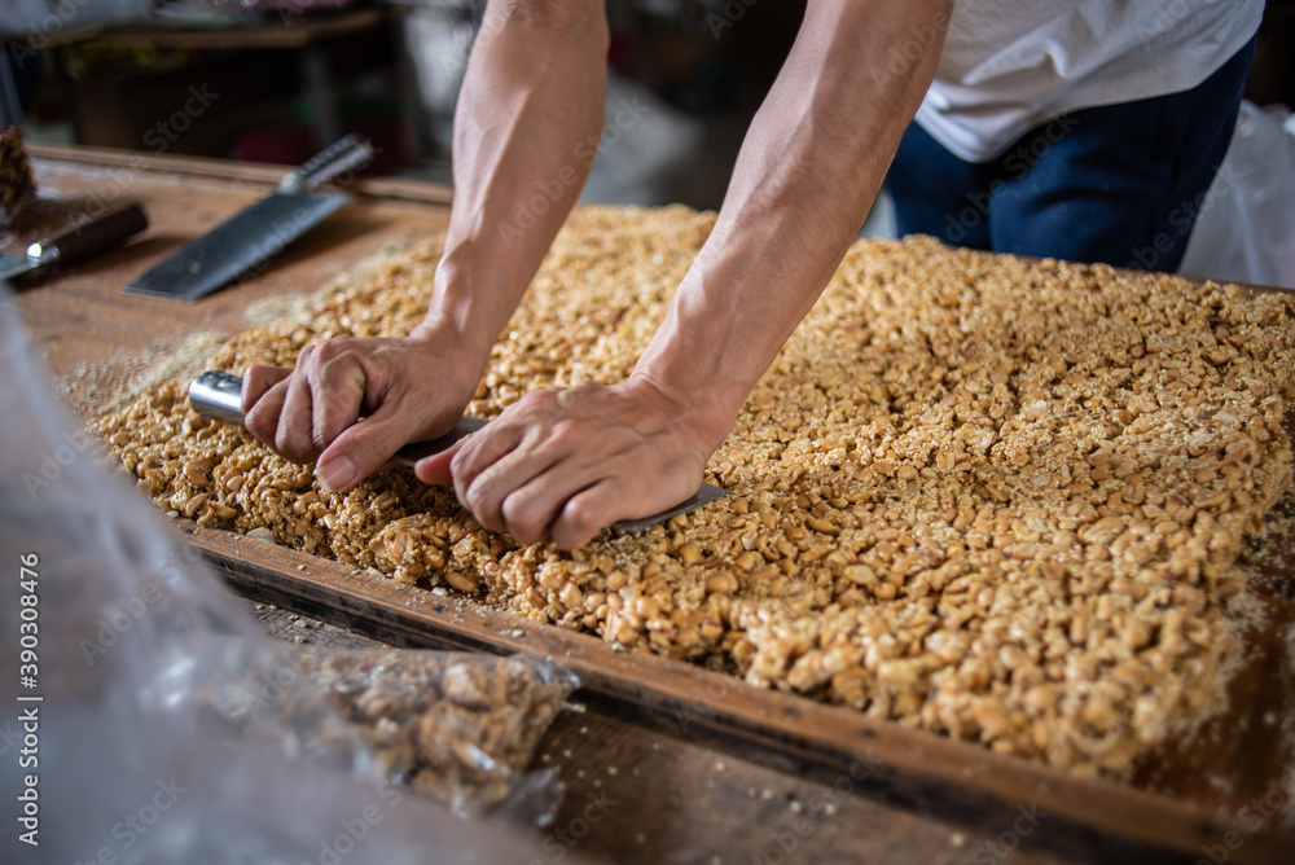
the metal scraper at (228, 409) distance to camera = 28.9 inches
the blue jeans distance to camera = 37.2 inches
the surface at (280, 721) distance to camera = 20.6 inches
